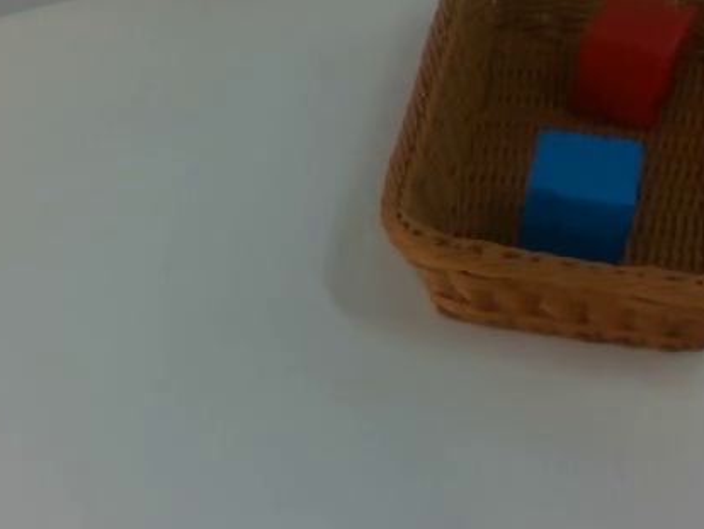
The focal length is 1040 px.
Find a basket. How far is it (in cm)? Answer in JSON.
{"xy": [560, 293], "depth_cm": 47.1}
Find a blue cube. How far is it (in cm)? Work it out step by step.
Location: (580, 194)
Edge pixels: (527, 186), (636, 203)
Apparent span = √((636 − 527)² + (203 − 186)²) = 110 px
Actual span ≈ 4.9 cm
Distance from the camera = focal length × actual span / apparent span = 1040 × 4.9 / 110 = 46.3 cm
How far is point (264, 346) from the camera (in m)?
0.517
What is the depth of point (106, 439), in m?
0.484
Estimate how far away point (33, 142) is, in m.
0.626
